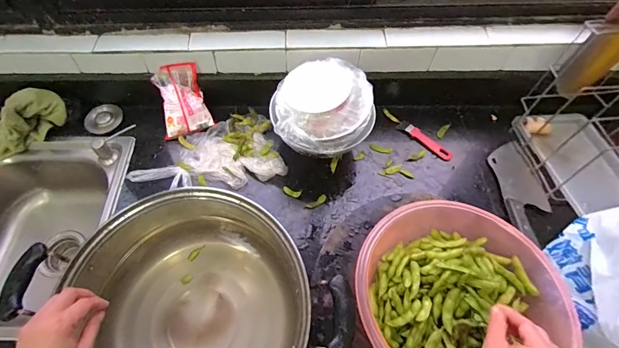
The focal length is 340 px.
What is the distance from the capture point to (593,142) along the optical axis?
29.92 inches

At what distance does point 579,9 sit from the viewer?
0.677 metres

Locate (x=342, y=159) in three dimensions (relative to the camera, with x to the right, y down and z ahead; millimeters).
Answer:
(67, -31, 736)

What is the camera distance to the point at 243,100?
0.769 m

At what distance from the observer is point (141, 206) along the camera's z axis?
486 millimetres

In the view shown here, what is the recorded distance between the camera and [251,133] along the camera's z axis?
74.6 cm

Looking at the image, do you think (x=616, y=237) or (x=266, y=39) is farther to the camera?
(x=266, y=39)

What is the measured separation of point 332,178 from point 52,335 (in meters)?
0.514

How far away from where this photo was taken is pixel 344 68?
628 mm

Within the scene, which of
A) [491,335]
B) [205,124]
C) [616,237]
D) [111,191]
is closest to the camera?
[491,335]

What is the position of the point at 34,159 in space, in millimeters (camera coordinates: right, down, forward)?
(-636, -34, 734)

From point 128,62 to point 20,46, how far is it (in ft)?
0.799

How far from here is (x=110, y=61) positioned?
69.5cm

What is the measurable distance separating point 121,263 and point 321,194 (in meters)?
0.376

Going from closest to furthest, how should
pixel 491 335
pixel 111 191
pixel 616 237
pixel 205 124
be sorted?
pixel 491 335, pixel 616 237, pixel 111 191, pixel 205 124

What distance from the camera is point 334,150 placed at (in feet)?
2.044

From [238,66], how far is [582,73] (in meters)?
0.715

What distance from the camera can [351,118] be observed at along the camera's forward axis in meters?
0.622

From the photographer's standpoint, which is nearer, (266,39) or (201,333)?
(201,333)

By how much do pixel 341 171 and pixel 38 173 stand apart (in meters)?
0.709

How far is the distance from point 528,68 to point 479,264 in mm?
418

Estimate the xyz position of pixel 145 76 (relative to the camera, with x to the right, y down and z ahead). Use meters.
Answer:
(-0.369, -0.219, 0.730)
